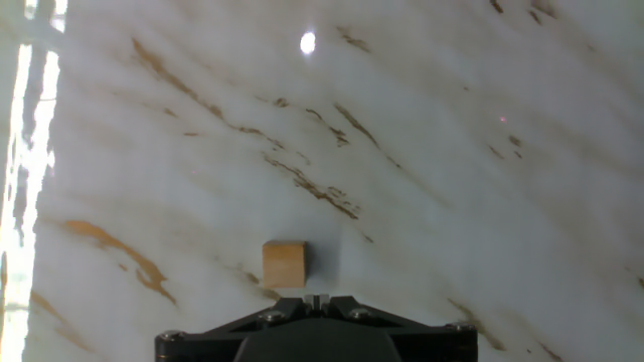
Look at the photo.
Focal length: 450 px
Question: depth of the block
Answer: I'd estimate 0.322 m.

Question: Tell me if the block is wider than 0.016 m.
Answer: Yes

